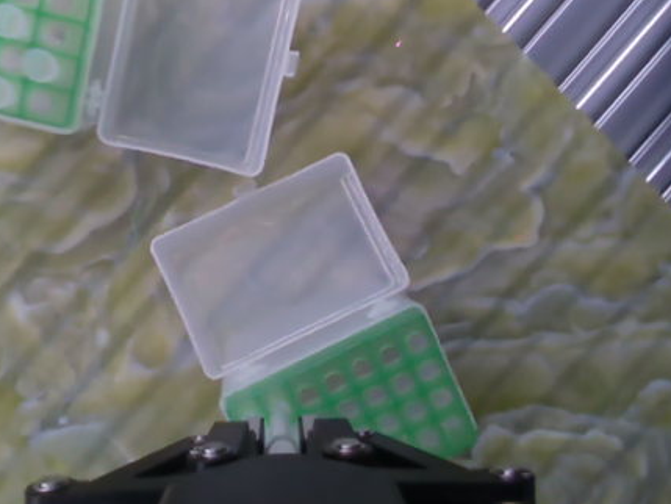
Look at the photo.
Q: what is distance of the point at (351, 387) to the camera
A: 394 mm.
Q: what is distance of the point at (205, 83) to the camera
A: 484 mm.
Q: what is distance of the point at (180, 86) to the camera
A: 481 mm.
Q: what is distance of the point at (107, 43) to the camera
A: 344 mm.
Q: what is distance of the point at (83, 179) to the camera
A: 479 mm.
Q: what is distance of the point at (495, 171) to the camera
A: 531 mm.
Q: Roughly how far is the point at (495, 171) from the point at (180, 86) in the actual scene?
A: Straight line: 237 mm.
